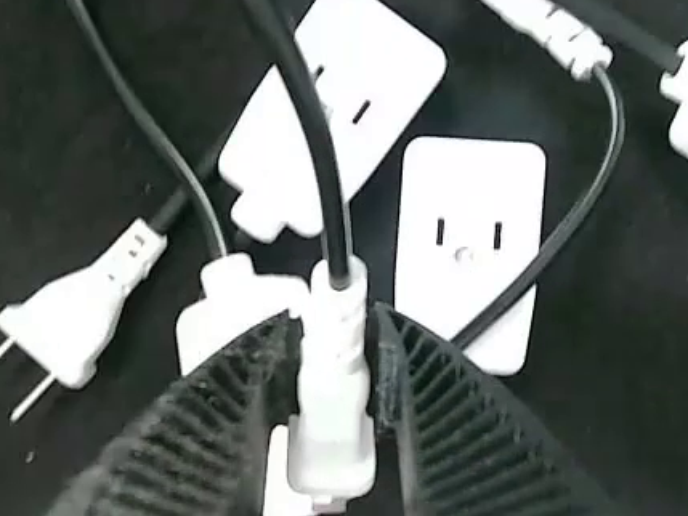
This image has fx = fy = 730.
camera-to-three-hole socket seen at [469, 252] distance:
15.1 centimetres
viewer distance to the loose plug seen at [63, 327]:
16.9 centimetres
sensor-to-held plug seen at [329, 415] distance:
12.6 centimetres
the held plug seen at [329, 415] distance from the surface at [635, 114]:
9.9 centimetres
